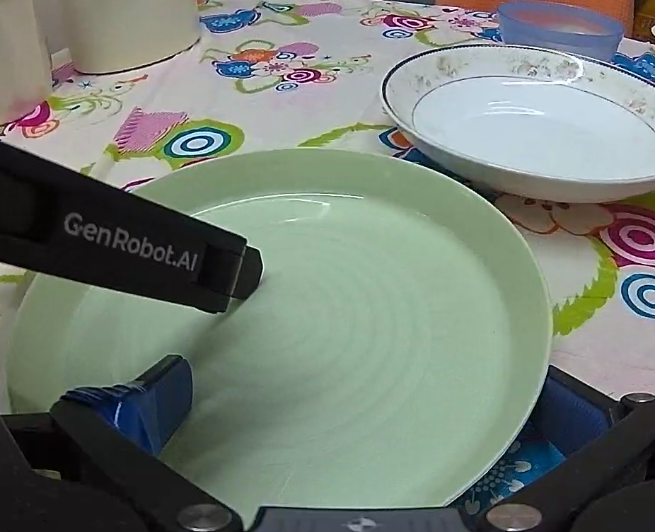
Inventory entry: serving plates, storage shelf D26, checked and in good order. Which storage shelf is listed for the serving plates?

The serving plates are listed on shelf D26.

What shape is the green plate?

Round

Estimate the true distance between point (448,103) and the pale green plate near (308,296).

Roughly 178mm.

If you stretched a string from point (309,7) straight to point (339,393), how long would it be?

Straight line: 496mm.

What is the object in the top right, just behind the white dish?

A translucent blue plastic bowl or container

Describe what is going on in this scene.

A gripper with black arms and blue finger pads is held over a round pale green plate on a table. The table is covered with a white cloth printed with colourful flowers and swirls. A white dish with a dark rim, a translucent blue container and some cream-coloured containers sit further back.

